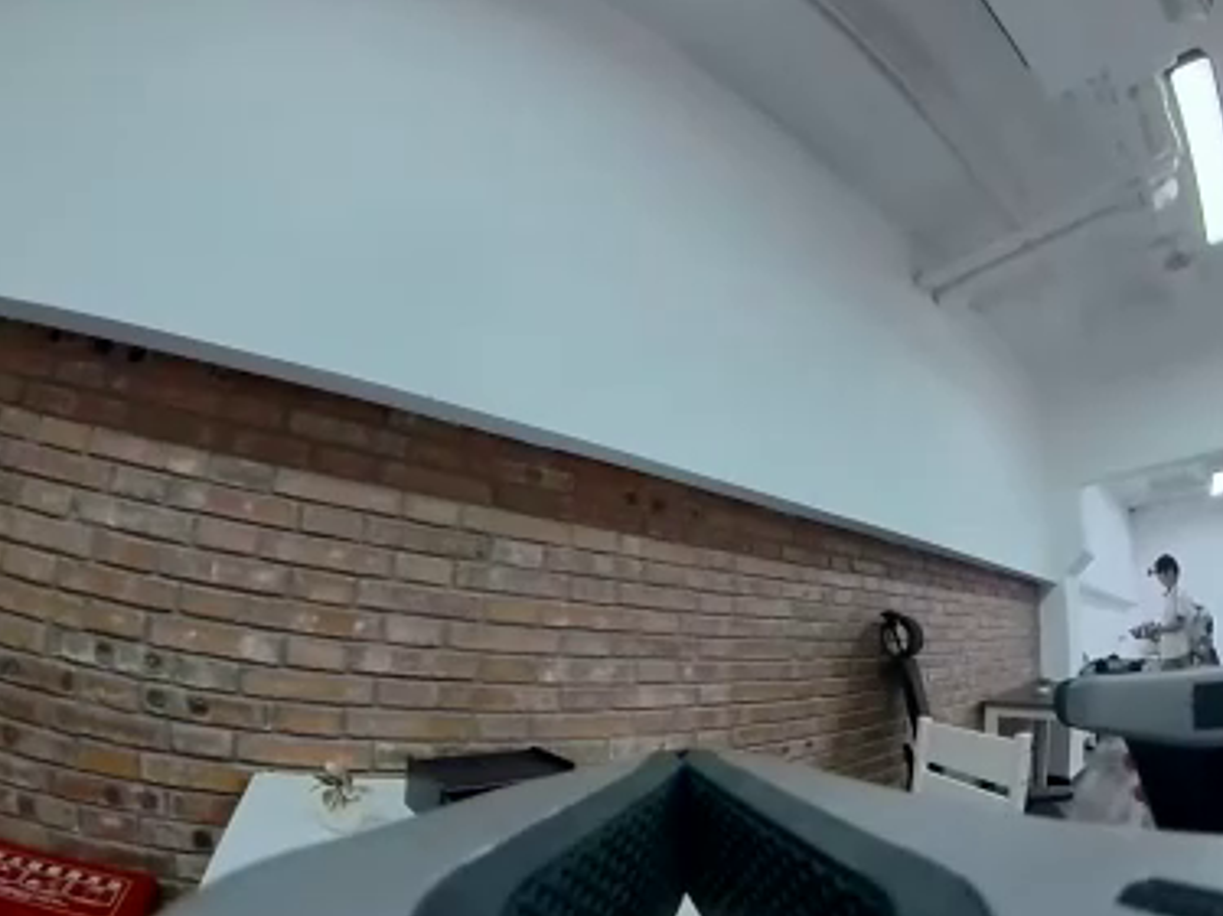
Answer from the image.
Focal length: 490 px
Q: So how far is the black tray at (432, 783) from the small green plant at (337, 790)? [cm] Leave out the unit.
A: 13.3
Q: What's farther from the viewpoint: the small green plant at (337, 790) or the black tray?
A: black tray
